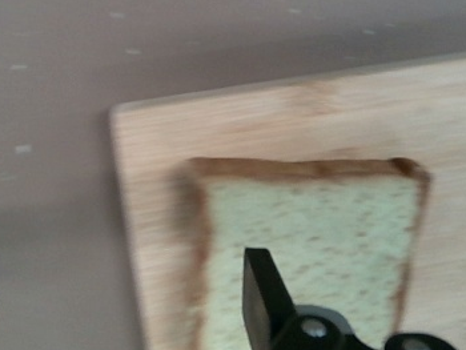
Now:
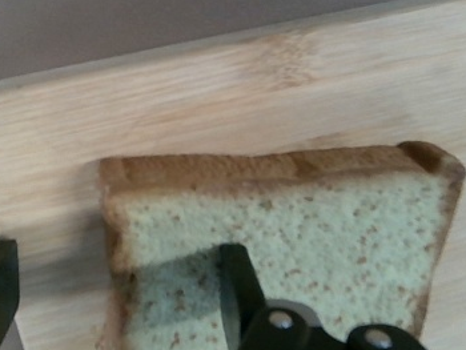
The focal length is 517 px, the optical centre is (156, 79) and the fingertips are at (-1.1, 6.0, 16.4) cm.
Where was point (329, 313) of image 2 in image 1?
[339, 270]
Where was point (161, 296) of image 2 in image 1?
[227, 246]
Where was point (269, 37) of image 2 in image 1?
[306, 82]
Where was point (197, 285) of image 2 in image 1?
[251, 241]
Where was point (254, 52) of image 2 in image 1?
[297, 91]
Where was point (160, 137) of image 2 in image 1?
[234, 142]
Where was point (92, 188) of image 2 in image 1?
[189, 171]
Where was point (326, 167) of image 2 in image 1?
[336, 169]
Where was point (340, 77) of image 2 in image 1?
[353, 111]
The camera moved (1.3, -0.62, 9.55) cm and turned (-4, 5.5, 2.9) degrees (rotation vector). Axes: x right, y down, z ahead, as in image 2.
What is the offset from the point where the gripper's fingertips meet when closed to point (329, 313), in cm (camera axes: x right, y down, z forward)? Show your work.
Match in image 1: (339, 270)
Lens distortion: small
Corrected for the turn = (339, 270) rotated by (4, -5.5, -2.9) degrees = (289, 217)
Parallax in y = 217 - 313 = -96 px
Pixels from centre = 217 - 79 = 138 px
Depth = (focal length * move down - pixels from centre * move ahead) / parallax = (517 * (-0.62) - 138 * 9.55) / (-96) = (-320.54 - 1317.9) / (-96) = -1638.44 / (-96) = 17.1 cm
Right of the camera = (x - centre x) * depth / focal length = (329 - 156) * 17.1 / 517 = 5.7 cm
Down from the camera = (y - centre y) * depth / focal length = (313 - 79) * 17.1 / 517 = 7.7 cm
Offset = (right, down, depth) - fingertips = (5.7, 7.7, 17.1) - (-1.1, 6.0, 16.4) = (6.8, 1.7, 0.7) cm
If I closed now, would that point be between the fingertips? no
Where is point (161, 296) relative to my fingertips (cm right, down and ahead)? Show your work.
Match in image 1: (227, 246)
Lens distortion: small
Corrected for the turn = (227, 246) rotated by (4, -5.5, -2.9) degrees = (183, 203)
Parallax in y = 203 - 296 = -93 px
Pixels from centre = 203 - 79 = 124 px
Depth = (focal length * move down - pixels from centre * move ahead) / parallax = (517 * (-0.62) - 124 * 9.55) / (-93) = (-320.54 - 1184.2) / (-93) = -1504.74 / (-93) = 16.2 cm
Right of the camera = (x - centre x) * depth / focal length = (161 - 156) * 16.2 / 517 = 0.2 cm
Down from the camera = (y - centre y) * depth / focal length = (296 - 79) * 16.2 / 517 = 6.8 cm
Offset = (right, down, depth) - fingertips = (0.2, 6.8, 16.2) - (-1.1, 6.0, 16.4) = (1.3, 0.8, -0.2) cm
If I closed now, would that point be between the fingertips? yes
